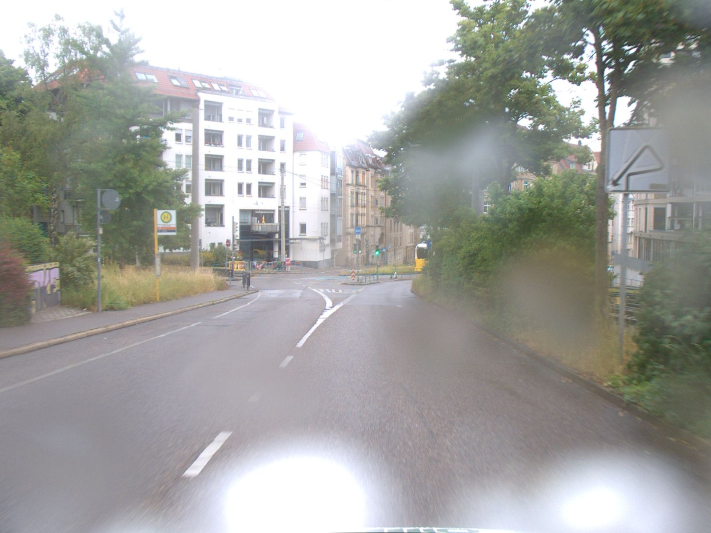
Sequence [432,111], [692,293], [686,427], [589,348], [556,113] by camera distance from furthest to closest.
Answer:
[432,111] > [556,113] > [589,348] > [692,293] > [686,427]

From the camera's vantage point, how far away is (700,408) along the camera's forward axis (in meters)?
6.70

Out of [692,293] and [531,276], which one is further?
[531,276]

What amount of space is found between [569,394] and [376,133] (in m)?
23.5

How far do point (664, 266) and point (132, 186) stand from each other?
99.5ft

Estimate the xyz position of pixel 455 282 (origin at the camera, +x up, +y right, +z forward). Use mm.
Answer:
(-534, 3560, 25501)

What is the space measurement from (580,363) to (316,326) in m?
9.62

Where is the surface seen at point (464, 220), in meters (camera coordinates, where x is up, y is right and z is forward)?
(1.54, 3.87, 25.27)

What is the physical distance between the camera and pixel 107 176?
35.4 m

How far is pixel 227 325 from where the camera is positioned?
1982 centimetres

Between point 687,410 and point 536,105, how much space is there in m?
14.1

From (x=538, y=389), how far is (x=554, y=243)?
5574 mm

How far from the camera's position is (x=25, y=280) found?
675 inches

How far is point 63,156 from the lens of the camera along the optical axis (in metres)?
42.7

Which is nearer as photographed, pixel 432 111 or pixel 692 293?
pixel 692 293

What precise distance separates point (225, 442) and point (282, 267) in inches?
2700

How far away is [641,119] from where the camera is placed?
1216cm

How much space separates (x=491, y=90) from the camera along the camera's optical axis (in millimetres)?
13324

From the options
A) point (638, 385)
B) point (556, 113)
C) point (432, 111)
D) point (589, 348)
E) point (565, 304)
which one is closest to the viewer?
point (638, 385)

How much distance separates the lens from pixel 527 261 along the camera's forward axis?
14.6 m

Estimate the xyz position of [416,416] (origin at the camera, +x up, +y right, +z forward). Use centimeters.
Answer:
(-153, 66, 769)

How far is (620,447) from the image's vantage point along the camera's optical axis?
6.31 metres

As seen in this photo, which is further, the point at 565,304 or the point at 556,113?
the point at 556,113
